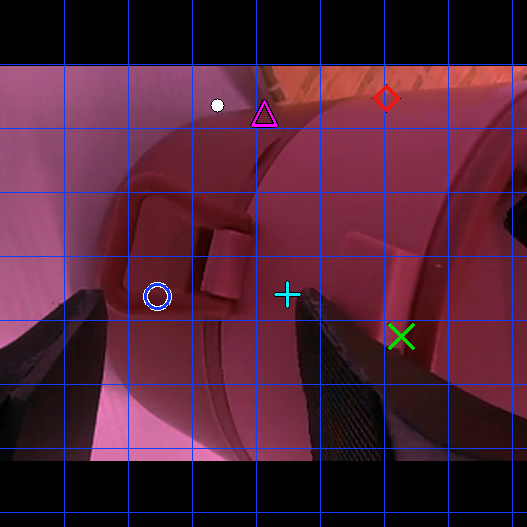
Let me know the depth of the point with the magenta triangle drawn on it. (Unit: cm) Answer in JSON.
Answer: {"estimate_cm": 23.9}
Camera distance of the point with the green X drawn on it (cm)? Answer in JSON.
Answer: {"estimate_cm": 14.1}
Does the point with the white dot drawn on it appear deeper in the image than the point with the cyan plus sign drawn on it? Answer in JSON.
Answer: {"estimate": true}
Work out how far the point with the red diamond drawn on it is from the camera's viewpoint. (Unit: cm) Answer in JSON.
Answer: {"estimate_cm": 19.6}
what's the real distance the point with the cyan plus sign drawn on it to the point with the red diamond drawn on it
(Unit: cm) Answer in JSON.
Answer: {"estimate_cm": 7.0}
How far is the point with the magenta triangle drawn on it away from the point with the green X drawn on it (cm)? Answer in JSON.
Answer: {"estimate_cm": 12.4}
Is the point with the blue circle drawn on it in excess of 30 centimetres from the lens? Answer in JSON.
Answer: {"estimate": false}
